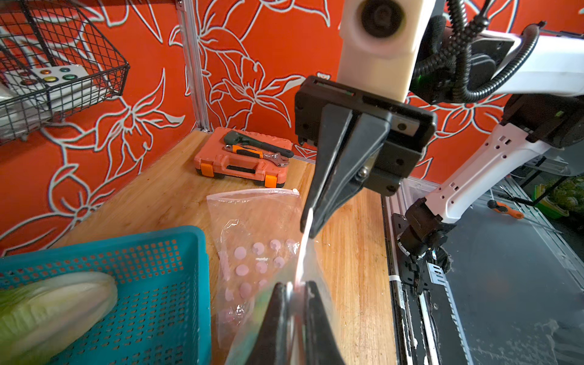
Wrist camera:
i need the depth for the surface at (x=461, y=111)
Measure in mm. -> The surface at (x=461, y=111) has a depth from the camera of 612 mm.
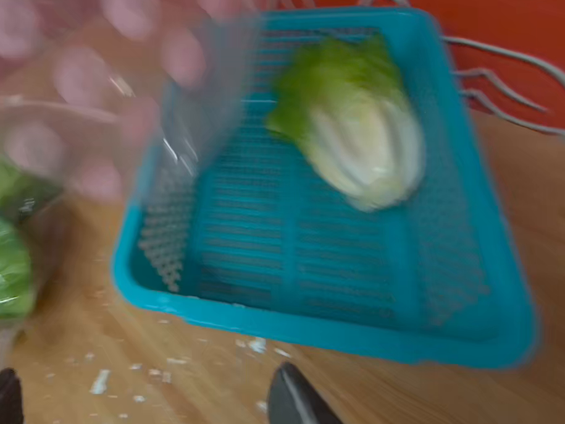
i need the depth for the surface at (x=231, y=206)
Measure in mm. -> The surface at (x=231, y=206) has a depth from the camera of 461 mm.
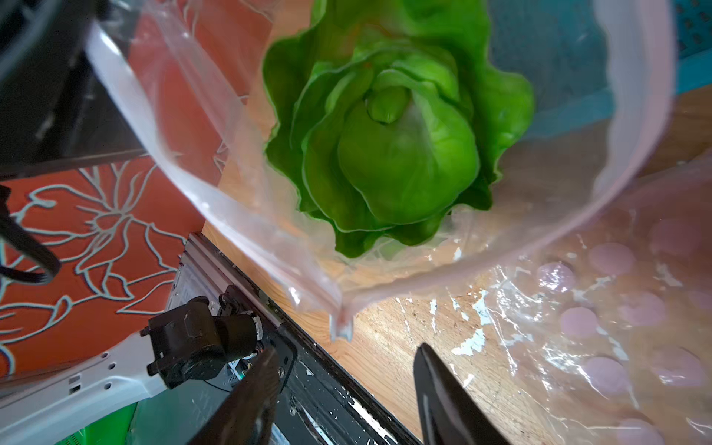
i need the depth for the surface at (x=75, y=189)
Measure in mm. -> The surface at (x=75, y=189) has a depth from the camera of 430 mm.
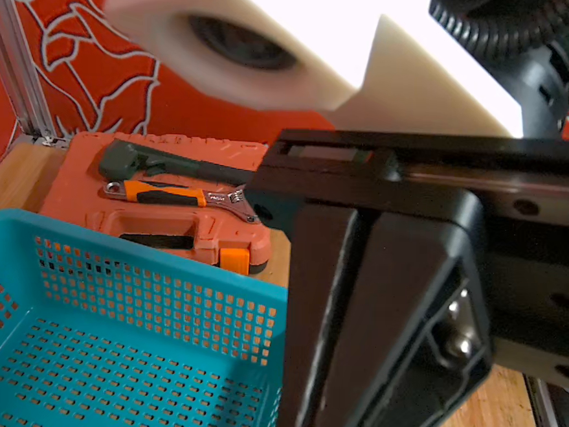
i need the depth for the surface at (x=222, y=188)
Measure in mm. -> The surface at (x=222, y=188) has a depth from the camera of 554 mm.
